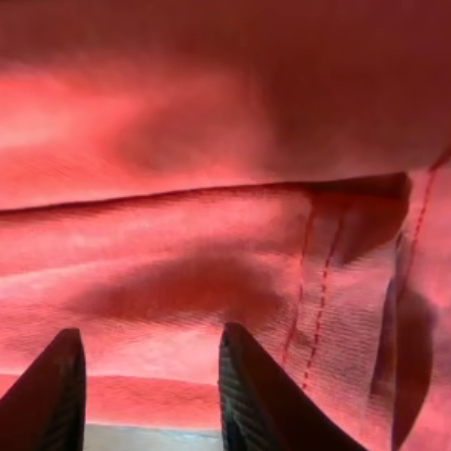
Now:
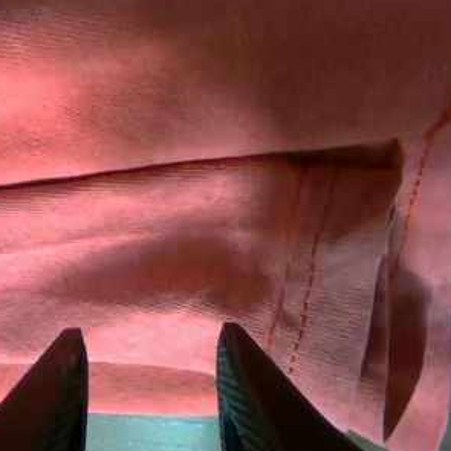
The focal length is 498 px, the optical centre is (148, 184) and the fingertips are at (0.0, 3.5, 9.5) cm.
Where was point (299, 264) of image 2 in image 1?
[311, 286]
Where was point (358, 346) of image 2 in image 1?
[367, 364]
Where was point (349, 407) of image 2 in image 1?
[359, 422]
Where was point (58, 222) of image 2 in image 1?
[83, 242]
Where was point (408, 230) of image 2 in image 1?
[415, 254]
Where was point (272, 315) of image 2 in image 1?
[287, 334]
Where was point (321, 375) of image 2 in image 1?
[333, 391]
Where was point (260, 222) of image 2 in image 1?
[275, 246]
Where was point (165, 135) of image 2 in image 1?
[187, 165]
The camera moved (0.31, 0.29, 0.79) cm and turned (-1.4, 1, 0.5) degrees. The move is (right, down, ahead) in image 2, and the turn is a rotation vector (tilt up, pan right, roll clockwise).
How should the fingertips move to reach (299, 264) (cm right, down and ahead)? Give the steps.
In image 1: (311, 286)
Lens distortion: small
Corrected for the turn = (311, 286) rotated by (1.4, -1, -0.5) degrees = (302, 271)
Shift in y = 271 - 264 = 7 px, too small to triangulate
Depth by eye: about 10.1 cm
Right of the camera = (x - centre x) * depth / focal length = (299 - 148) * 10.1 / 498 = 3.1 cm
Down from the camera = (y - centre y) * depth / focal length = (264 - 184) * 10.1 / 498 = 1.6 cm
Offset = (right, down, depth) - fingertips = (3.1, 1.6, 10.1) - (0.0, 3.5, 9.5) = (3.1, -1.9, 0.6) cm
Between the fingers? maybe
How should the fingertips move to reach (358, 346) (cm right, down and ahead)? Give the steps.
In image 1: (367, 364)
Lens distortion: small
Corrected for the turn = (367, 364) rotated by (1.4, -1, -0.5) degrees = (356, 347)
Shift in x = 356 - 358 = -2 px, too small to triangulate
Depth by eye: about 9.8 cm
Right of the camera = (x - centre x) * depth / focal length = (358 - 148) * 9.8 / 498 = 4.1 cm
Down from the camera = (y - centre y) * depth / focal length = (346 - 184) * 9.8 / 498 = 3.2 cm
Offset = (right, down, depth) - fingertips = (4.1, 3.2, 9.8) - (0.0, 3.5, 9.5) = (4.1, -0.3, 0.3) cm
Between the fingers? maybe
